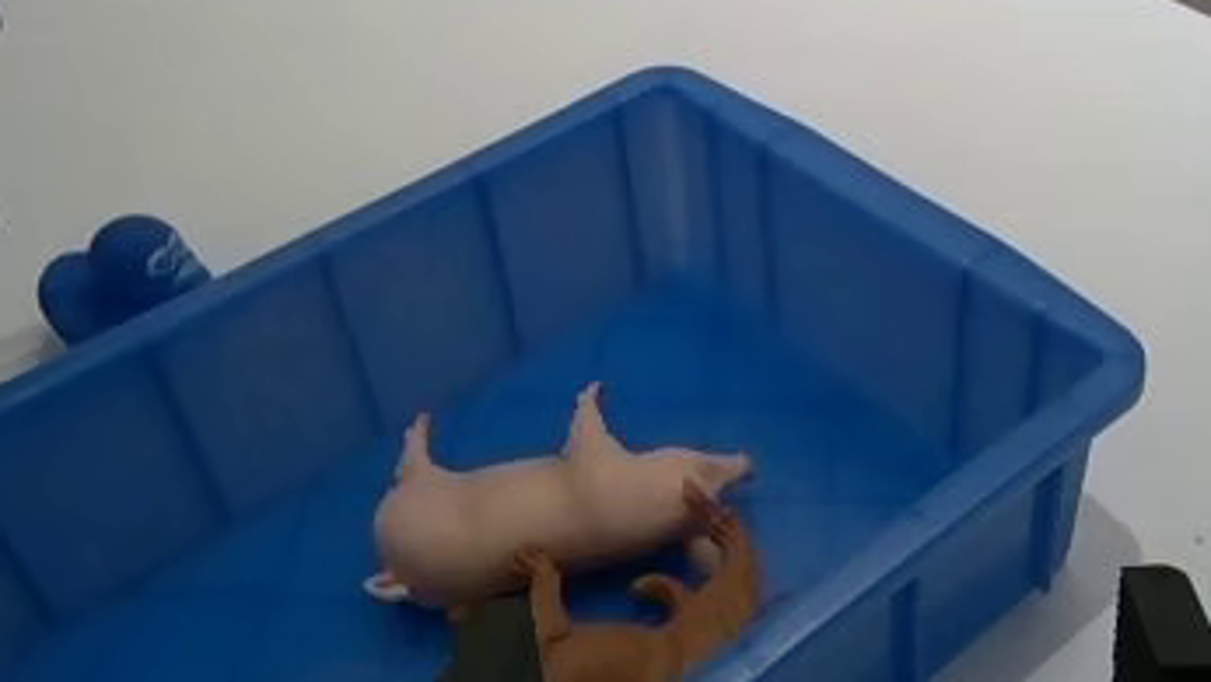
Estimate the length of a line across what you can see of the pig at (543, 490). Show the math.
True span ≈ 9.1 cm
Endpoints: (374, 523), (739, 454)
Span in the image = sqrt((739 - 374)^2 + (523 - 454)^2) = 371 px
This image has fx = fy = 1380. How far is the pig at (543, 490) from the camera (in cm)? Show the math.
Depth = focal length * true span / span in the image = 1380 * 9.1 / 371 = 33.8 cm
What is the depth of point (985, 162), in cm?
48.7
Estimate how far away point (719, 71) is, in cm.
54.0
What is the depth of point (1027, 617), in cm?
34.3
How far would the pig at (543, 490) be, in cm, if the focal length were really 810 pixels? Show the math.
Depth = focal length * true span / span in the image = 810 * 9.1 / 371 = 19.9 cm
